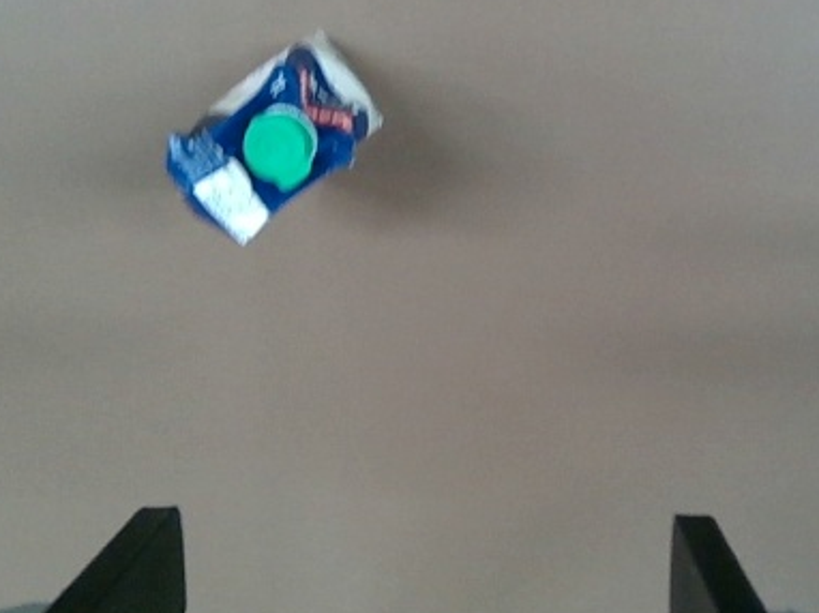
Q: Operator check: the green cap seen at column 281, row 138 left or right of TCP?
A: Left.
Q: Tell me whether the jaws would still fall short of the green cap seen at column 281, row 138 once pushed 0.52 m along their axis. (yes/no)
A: No.
